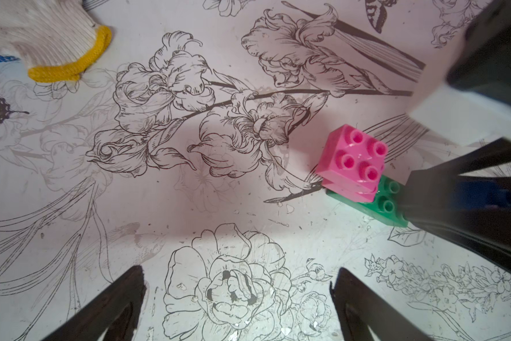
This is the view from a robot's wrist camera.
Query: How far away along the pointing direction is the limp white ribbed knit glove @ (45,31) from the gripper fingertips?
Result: 0.136 meters ahead.
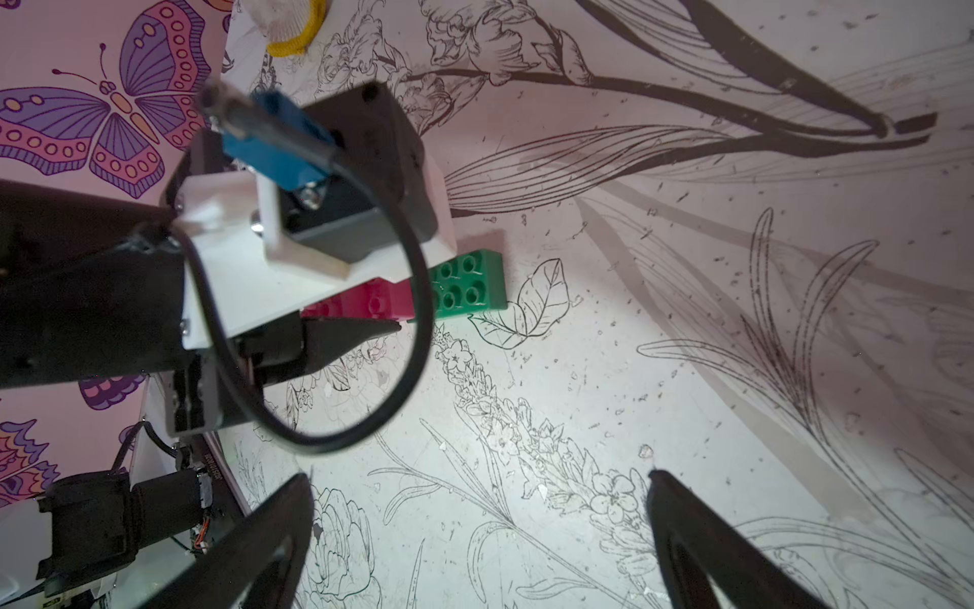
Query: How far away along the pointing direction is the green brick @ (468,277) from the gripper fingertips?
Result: 0.113 meters ahead.
